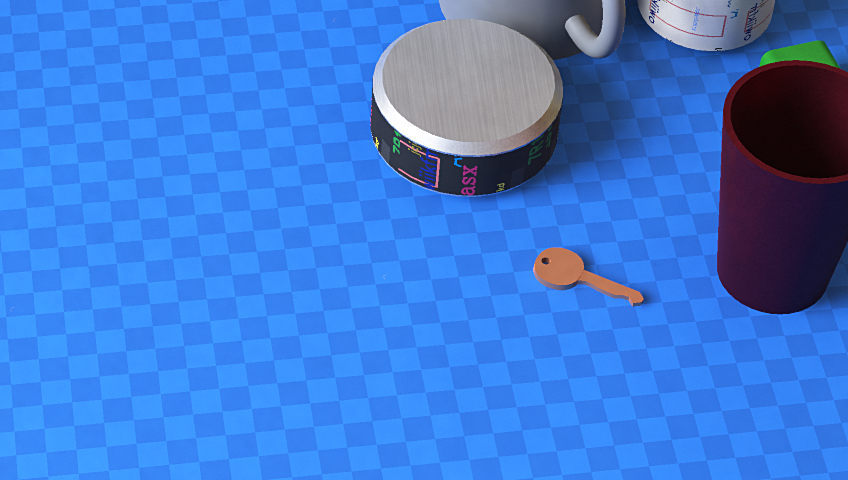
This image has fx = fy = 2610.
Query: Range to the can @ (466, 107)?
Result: The scene depth at the can @ (466, 107) is 114.8 centimeters.
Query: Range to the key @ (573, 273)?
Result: The scene depth at the key @ (573, 273) is 112.9 centimeters.
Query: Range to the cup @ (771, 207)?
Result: The scene depth at the cup @ (771, 207) is 106.6 centimeters.
